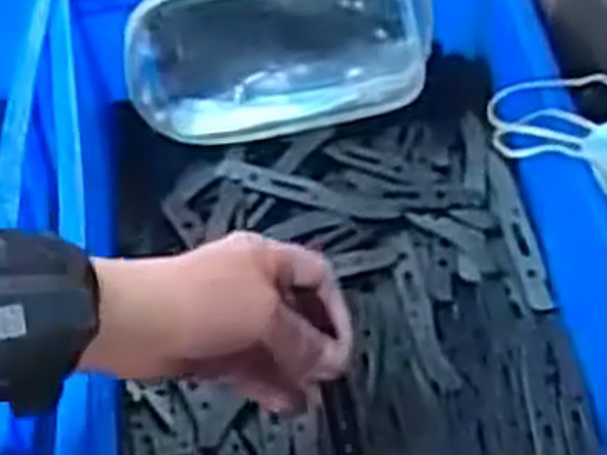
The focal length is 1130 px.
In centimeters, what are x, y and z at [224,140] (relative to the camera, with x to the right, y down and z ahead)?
(-5.3, -5.8, 76.2)

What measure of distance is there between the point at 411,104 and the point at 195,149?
15.1 centimetres

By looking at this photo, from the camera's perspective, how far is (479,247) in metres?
0.71

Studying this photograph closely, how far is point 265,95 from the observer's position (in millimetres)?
741

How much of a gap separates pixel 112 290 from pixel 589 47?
0.34 meters

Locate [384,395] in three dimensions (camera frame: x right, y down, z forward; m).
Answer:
(0.047, 0.097, 0.649)

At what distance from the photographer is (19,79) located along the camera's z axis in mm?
812

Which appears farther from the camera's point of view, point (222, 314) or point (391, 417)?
point (391, 417)

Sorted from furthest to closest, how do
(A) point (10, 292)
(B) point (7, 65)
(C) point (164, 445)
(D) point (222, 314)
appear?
1. (B) point (7, 65)
2. (C) point (164, 445)
3. (D) point (222, 314)
4. (A) point (10, 292)

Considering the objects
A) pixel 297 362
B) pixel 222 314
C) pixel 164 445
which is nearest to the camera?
pixel 222 314

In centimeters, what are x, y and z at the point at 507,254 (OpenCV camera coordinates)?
(12.8, 1.7, 70.8)

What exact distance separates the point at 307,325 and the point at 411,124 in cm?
25.0

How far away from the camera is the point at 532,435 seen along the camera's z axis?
2.050 ft

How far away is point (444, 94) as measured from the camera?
0.74 m

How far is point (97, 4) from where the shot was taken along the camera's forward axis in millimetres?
767

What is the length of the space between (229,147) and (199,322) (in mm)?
294

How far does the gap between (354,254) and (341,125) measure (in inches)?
4.01

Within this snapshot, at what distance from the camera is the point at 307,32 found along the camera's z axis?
29.03 inches

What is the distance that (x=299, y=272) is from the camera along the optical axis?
0.54 meters

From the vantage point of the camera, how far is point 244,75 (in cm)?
75.6

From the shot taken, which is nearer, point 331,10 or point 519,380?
point 519,380

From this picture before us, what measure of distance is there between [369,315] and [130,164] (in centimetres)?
27.2
